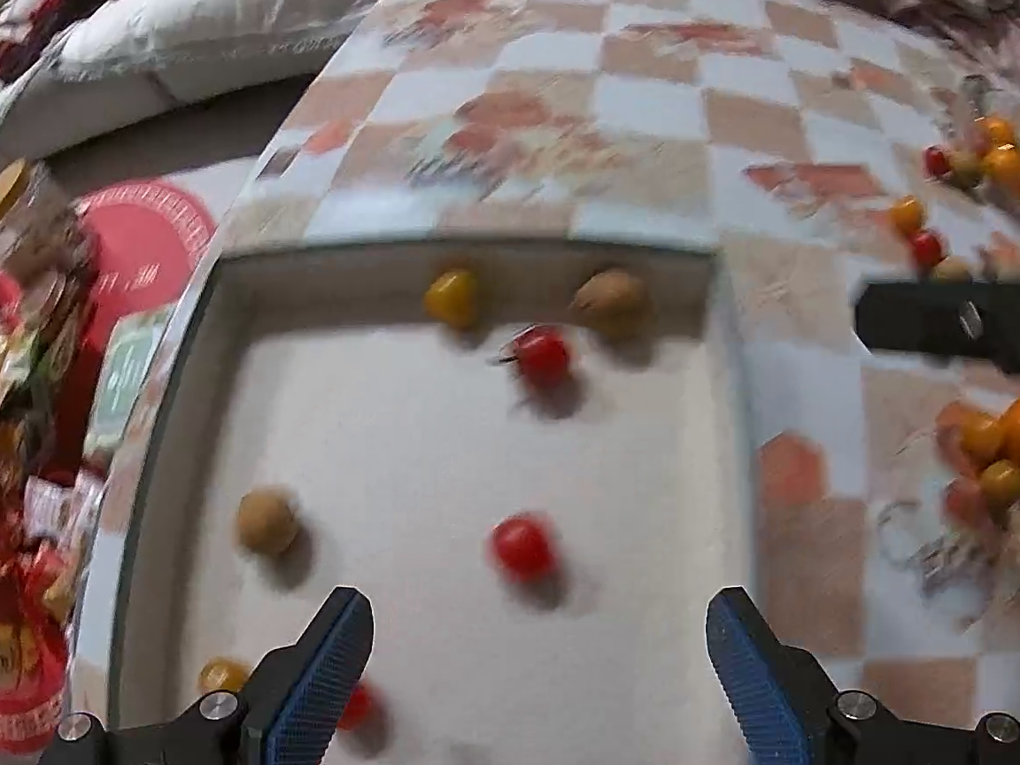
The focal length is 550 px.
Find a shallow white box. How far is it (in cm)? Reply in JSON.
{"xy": [729, 412], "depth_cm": 17.7}
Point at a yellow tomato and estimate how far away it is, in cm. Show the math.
Position in the image: (451, 294)
Edge pixels: (452, 269), (452, 331)
Apparent size = 331 − 269 = 62 px
Physical size ≈ 2.4 cm
Distance from the camera = focal length × physical size ÷ apparent size = 550 × 2.4 ÷ 62 = 21.3 cm
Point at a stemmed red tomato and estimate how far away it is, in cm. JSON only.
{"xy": [542, 357], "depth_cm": 19.2}
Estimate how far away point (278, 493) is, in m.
0.17
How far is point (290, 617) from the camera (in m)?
0.17
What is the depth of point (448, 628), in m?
0.17
